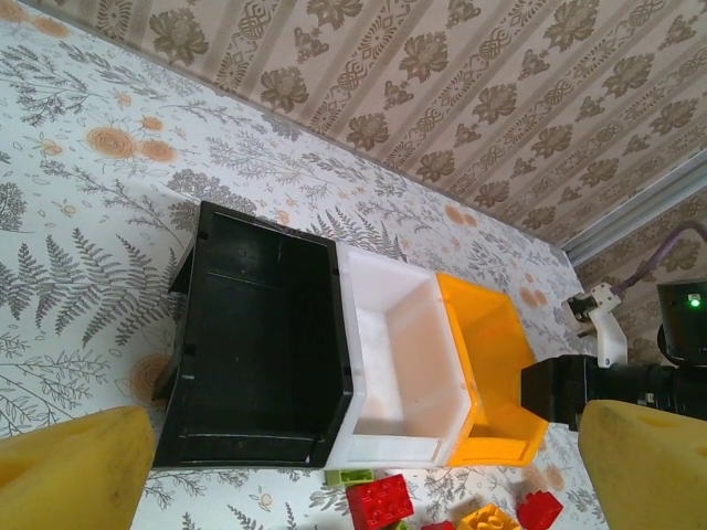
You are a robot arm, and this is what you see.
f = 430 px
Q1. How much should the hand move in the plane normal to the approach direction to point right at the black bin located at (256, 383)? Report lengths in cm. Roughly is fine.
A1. To center the black bin located at (256, 383) on the tool axis, the gripper moves 8 centimetres to the left and 17 centimetres down.

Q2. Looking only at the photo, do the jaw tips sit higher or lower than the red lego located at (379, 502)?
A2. The jaw tips are higher in the photo.

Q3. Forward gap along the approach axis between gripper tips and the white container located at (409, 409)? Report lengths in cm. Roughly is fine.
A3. About 24 centimetres along the axis.

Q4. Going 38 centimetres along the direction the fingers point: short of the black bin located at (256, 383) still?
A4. No

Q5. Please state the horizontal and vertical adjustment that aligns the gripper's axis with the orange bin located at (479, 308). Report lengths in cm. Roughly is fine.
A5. You'd move 14 centimetres to the right and 19 centimetres down.

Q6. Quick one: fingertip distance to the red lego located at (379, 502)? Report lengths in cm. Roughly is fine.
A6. I estimate 29 centimetres.

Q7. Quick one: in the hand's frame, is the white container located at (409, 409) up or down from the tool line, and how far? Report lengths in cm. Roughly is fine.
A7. It's 24 centimetres down in the gripper's frame.

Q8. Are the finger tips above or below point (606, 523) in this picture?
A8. In the picture, the finger tips are above point (606, 523).

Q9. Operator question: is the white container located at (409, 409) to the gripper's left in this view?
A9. No

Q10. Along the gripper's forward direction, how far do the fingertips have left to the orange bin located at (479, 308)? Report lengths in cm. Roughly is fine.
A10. 36 centimetres.

